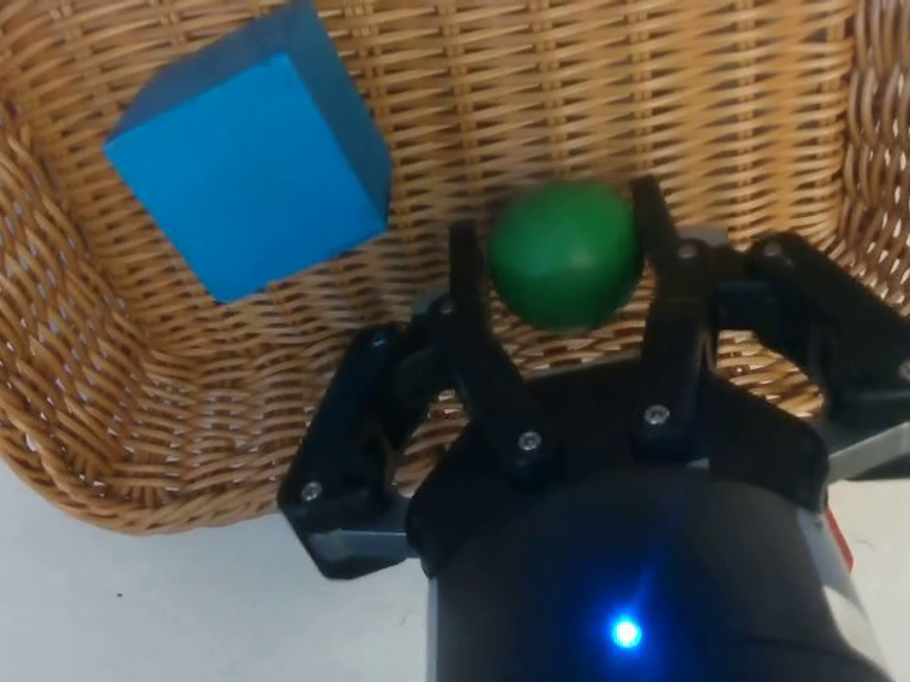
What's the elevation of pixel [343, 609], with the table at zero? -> It's 0 cm up.
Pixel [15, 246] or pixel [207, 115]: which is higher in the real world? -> It's pixel [207, 115].
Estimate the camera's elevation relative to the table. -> The camera is at 26 cm.
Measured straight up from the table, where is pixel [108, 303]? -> Its height is 2 cm.
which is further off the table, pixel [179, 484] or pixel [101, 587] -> Pixel [179, 484] is higher.
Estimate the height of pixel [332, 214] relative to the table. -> Its height is 7 cm.
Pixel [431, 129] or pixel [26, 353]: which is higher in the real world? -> It's pixel [26, 353].
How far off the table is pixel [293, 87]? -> It's 7 cm up.
